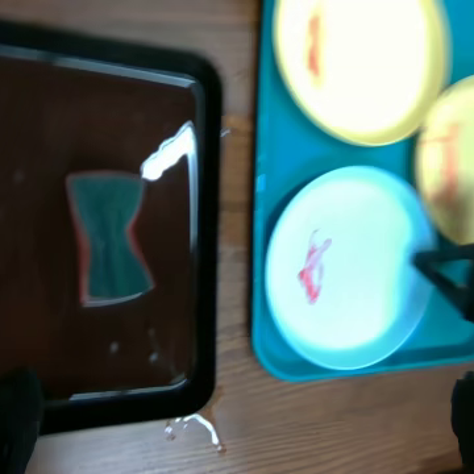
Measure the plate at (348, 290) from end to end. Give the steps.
Physical span ≈ 19.4 cm
Opposite edges: (350, 166), (350, 369)
Span in the image = 369 - 166 = 203 px
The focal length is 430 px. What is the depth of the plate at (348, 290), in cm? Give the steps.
Depth = focal length × physical span / span in the image = 430 × 19.4 / 203 = 41.1 cm
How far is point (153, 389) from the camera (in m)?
0.345
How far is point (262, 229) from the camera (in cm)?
37.1
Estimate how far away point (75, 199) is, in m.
0.314
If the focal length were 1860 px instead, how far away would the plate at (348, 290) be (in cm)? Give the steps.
Depth = focal length × physical span / span in the image = 1860 × 19.4 / 203 = 177.8 cm
